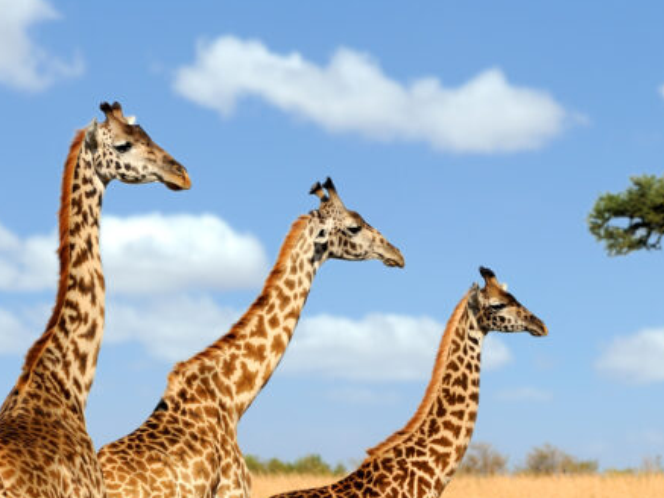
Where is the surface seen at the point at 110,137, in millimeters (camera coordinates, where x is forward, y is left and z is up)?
(17713, 1670, 840)

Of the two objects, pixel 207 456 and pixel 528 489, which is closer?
pixel 207 456

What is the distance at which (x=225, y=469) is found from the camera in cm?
1676

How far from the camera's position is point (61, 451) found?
1404 centimetres

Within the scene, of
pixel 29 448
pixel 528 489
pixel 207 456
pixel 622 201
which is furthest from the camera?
pixel 622 201

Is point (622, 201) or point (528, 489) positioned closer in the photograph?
point (528, 489)

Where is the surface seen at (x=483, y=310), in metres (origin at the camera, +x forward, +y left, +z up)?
(19.27, -1.25, -0.51)

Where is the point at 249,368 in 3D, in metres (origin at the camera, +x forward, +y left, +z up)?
(18.38, 0.64, -0.94)

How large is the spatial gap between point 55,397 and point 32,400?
0.37 m

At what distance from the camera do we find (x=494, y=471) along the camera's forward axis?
217ft

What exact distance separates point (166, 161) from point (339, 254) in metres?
2.35

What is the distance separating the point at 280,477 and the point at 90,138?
3608cm

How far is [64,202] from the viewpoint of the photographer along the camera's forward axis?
1734 centimetres

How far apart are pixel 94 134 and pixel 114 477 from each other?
131 inches

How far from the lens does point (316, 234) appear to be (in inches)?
760

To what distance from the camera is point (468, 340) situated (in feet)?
64.1

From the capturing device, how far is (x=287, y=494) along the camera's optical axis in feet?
57.0

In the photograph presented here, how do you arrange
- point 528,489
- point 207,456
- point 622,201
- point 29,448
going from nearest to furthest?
point 29,448 → point 207,456 → point 528,489 → point 622,201

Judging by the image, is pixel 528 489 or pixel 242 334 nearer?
pixel 242 334

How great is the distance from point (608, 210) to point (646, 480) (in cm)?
2105

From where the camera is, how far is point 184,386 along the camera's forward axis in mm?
17598

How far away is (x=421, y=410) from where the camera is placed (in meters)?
19.0

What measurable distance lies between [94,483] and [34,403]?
122 centimetres
